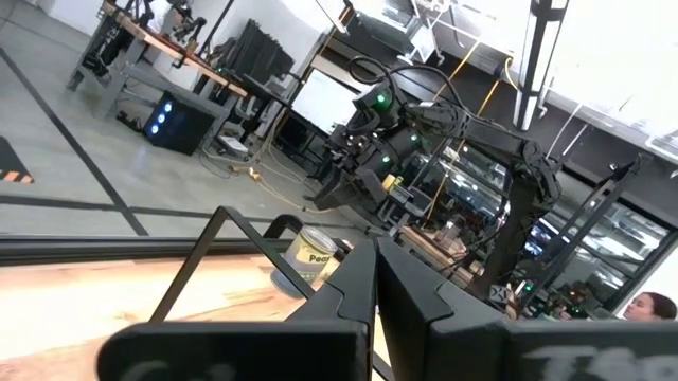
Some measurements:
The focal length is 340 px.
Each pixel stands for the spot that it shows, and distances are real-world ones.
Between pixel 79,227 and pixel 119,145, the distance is 1295 millimetres.
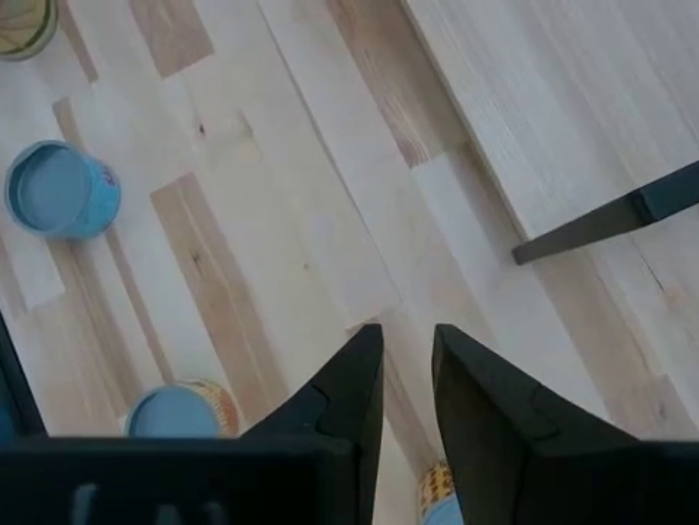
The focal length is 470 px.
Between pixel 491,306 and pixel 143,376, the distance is 248 millimetres.
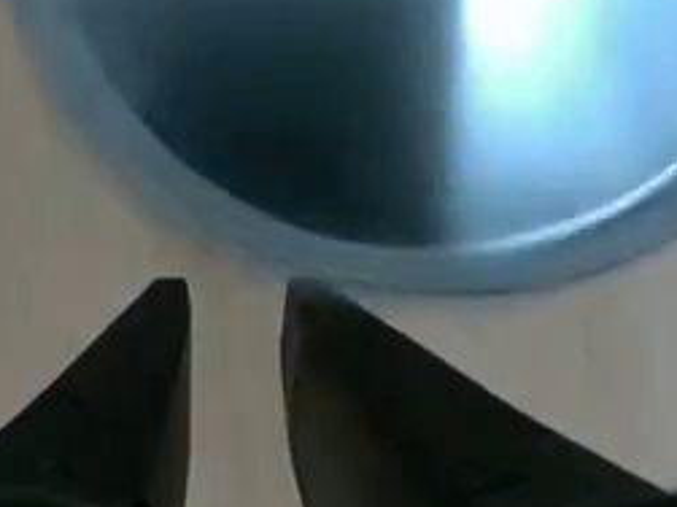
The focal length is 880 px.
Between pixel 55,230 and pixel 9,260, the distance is 11 millimetres.
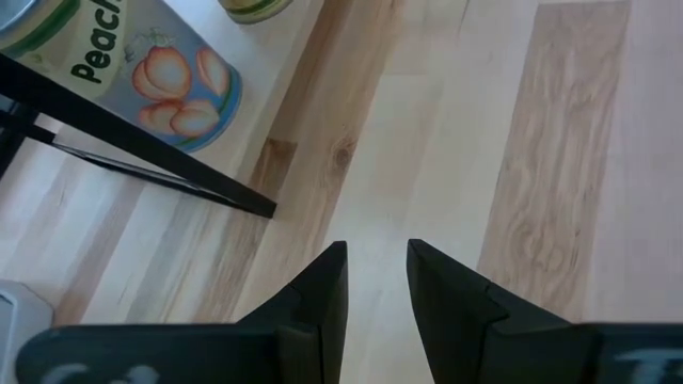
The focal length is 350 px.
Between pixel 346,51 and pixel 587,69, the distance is 152 millimetres.
